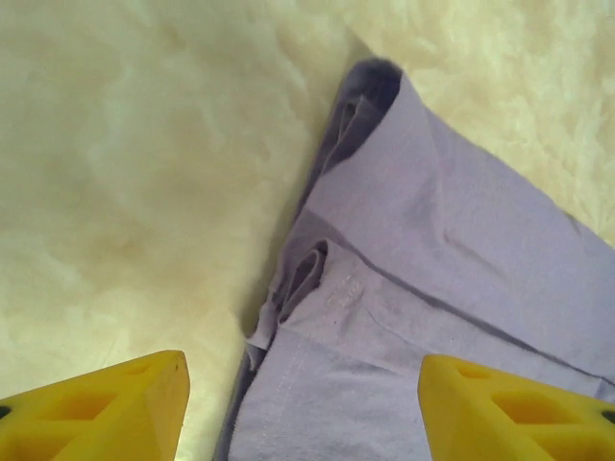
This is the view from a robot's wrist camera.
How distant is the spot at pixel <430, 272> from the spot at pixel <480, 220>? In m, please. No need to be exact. approx. 0.05 m
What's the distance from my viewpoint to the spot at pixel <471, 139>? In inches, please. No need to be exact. approx. 9 in
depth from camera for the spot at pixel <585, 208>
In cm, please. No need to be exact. approx. 28 cm
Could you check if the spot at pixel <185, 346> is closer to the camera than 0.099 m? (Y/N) N
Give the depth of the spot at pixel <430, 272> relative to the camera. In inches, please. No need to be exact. approx. 8 in
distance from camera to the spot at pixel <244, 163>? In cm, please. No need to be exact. approx. 16 cm
